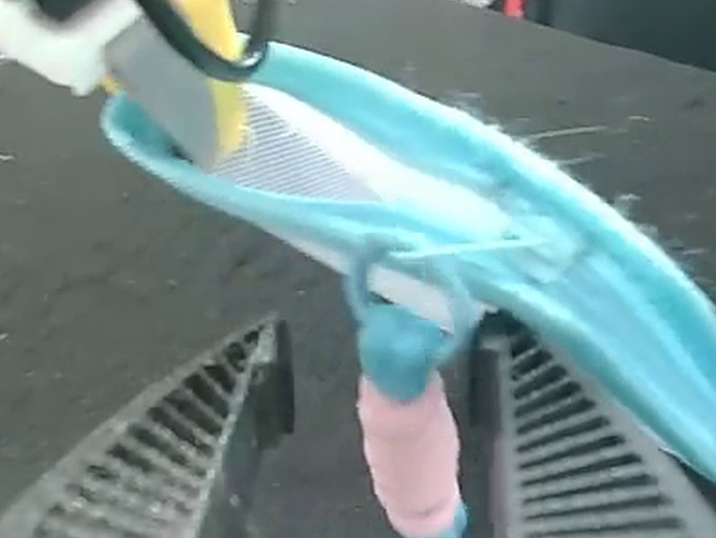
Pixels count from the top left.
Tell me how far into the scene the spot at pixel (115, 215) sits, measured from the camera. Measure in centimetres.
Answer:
It's 43.0 centimetres away.
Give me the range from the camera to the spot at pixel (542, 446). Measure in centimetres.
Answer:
Roughly 9.6 centimetres.
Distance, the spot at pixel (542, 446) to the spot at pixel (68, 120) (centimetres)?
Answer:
They're about 46.9 centimetres apart.
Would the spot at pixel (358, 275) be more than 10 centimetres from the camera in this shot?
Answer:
Yes.
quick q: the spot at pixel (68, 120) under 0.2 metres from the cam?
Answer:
No.
